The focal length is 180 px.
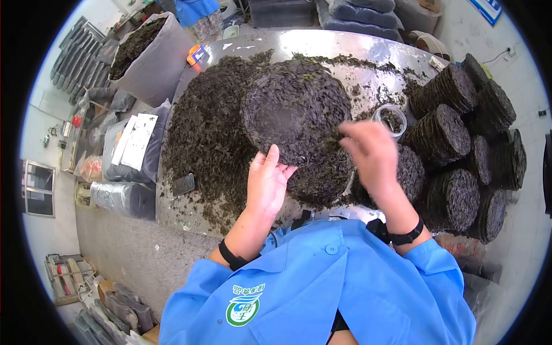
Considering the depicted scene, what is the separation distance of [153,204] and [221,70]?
88.1cm

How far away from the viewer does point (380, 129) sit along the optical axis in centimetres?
22.1

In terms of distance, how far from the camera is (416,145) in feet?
1.707

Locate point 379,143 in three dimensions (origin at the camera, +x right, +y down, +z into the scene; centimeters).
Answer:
(12.4, -4.0, 21.5)

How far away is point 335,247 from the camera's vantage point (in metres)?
0.259

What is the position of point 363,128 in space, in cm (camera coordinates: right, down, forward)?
(10.5, -6.2, 22.7)

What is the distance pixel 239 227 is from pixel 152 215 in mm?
919

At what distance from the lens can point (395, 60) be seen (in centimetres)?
71.5

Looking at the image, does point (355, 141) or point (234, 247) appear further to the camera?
point (234, 247)

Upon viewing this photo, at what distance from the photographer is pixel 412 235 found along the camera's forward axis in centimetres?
23.7

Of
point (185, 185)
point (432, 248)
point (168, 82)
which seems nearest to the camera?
point (432, 248)

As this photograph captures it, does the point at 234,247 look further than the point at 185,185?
No

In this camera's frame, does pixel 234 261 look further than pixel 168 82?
No

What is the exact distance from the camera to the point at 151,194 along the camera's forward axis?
2.760 ft

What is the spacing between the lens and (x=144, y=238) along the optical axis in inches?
57.20

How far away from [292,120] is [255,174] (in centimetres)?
11.1

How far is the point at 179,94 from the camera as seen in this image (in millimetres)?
820

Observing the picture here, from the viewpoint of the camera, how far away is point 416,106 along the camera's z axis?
621mm

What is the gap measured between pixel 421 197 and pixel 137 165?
129.1 cm

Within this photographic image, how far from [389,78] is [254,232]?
36.46 inches

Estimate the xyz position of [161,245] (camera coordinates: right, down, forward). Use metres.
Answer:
(-1.341, 0.771, 1.393)

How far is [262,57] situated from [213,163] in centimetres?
60.7

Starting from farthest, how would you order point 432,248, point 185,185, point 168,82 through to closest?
point 168,82 > point 185,185 > point 432,248
